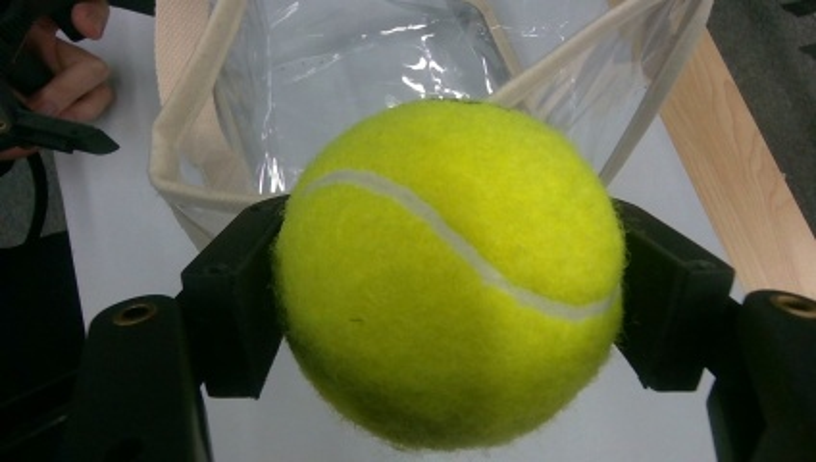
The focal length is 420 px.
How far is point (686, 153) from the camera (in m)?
0.370
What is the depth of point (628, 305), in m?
0.087
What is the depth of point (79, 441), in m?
0.048
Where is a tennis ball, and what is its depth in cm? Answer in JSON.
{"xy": [449, 251], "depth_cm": 6.4}
